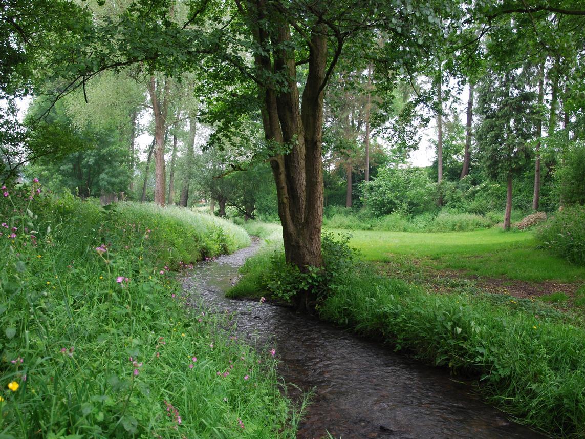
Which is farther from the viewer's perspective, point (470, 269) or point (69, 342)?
point (470, 269)

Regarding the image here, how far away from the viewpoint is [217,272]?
1126cm

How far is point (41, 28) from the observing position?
8693mm

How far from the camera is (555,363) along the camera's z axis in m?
4.05

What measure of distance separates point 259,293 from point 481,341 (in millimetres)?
5000

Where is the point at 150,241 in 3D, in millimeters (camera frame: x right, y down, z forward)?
(-2997, 454, 7859)

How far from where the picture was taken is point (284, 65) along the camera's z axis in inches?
275

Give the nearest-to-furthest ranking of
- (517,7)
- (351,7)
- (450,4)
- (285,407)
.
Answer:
1. (285,407)
2. (450,4)
3. (351,7)
4. (517,7)

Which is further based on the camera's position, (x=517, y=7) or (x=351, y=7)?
(x=517, y=7)

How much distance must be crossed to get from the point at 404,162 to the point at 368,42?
28764 millimetres

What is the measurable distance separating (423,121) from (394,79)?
3.89 ft

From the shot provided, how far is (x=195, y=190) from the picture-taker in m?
32.2

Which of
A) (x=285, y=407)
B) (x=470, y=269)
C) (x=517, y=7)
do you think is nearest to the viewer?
(x=285, y=407)

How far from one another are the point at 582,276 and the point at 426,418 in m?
6.50

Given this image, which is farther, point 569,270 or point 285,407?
point 569,270

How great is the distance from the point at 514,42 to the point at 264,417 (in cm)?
947

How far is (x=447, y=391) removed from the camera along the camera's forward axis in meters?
4.33

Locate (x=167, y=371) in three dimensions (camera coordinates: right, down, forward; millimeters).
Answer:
(-889, 1078, 2644)

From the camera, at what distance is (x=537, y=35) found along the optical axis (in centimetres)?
699

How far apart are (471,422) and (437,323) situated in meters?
1.53

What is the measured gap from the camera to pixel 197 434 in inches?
91.5

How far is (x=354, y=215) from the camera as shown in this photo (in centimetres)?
2895

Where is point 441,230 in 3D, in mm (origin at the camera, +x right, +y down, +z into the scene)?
(9032, 650, 22429)
